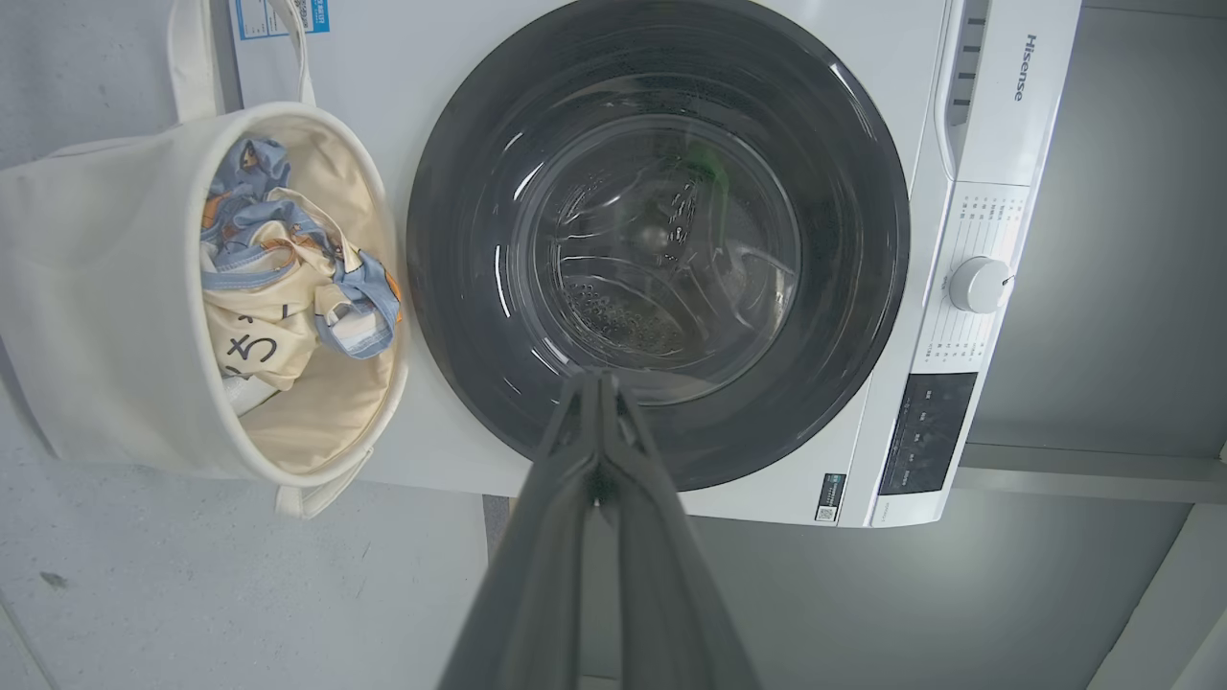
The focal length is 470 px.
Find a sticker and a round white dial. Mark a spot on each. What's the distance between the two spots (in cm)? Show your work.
Sticker: pixel (832, 482), depth ≈ 53.1 cm
Round white dial: pixel (982, 279), depth ≈ 43.3 cm
Gap across the image ≈ 24.3 cm
Depth gap = 53.1 - 43.3 = 9.8 cm
Distance = √(gap across the image² + depth gap²) = √(24.3² + 9.8²) = 26.2 cm
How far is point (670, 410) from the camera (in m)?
0.517
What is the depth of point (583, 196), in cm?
50.4
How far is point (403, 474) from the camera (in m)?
0.616
